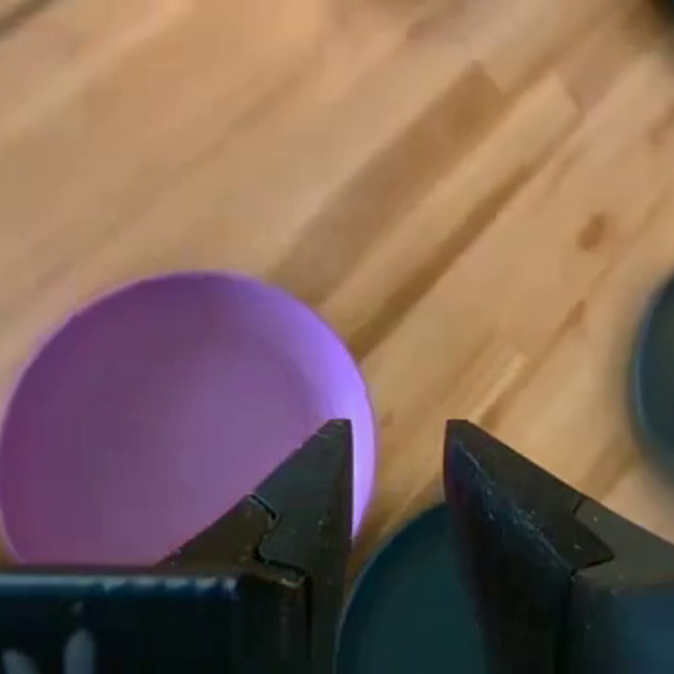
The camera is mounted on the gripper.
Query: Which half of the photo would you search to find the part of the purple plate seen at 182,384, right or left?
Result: Left.
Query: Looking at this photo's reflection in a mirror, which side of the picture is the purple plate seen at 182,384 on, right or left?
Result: Right.
